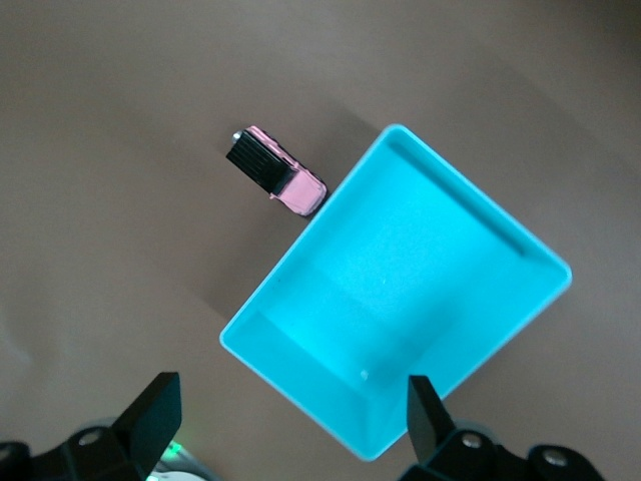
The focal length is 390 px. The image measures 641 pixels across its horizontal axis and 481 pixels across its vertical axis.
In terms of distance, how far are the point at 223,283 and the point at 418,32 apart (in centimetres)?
39.0

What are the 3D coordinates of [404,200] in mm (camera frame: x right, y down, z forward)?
(97, -49, 466)

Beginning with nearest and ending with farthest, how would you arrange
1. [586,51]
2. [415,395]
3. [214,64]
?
[415,395] → [586,51] → [214,64]

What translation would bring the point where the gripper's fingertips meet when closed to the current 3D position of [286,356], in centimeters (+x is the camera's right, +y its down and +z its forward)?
(-3.5, 8.6, 33.1)

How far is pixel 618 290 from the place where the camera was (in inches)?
17.77

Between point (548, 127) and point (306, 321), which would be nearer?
point (548, 127)

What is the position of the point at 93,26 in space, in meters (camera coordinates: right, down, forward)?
(-0.290, -0.273, 0.486)

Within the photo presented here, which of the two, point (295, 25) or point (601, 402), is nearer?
point (295, 25)

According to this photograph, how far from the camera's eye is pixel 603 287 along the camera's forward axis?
453 millimetres

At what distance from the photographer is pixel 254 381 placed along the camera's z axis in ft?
1.80

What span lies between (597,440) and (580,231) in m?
0.27

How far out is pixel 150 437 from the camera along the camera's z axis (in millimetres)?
124

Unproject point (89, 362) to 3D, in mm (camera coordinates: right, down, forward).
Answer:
(-359, 185, 590)

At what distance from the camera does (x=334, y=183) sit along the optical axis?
479 mm

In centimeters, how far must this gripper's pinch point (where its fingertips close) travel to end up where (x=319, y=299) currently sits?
34.5

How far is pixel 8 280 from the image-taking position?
1.914ft

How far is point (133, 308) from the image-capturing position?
55.8 cm

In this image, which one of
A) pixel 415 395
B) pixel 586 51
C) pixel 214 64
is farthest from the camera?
pixel 214 64

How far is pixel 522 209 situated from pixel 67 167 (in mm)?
594

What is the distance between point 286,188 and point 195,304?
221mm

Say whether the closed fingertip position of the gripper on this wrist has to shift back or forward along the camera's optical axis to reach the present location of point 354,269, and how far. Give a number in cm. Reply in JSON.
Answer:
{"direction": "forward", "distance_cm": 32.9}

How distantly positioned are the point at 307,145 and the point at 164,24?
0.759ft

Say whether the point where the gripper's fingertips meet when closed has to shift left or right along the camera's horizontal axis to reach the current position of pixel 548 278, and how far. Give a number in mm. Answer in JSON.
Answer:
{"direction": "right", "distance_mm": 242}

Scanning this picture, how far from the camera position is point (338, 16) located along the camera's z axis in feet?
1.45

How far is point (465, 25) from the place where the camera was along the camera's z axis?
0.42 meters

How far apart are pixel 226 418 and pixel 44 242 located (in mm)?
371

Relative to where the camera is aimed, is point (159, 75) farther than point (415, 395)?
Yes
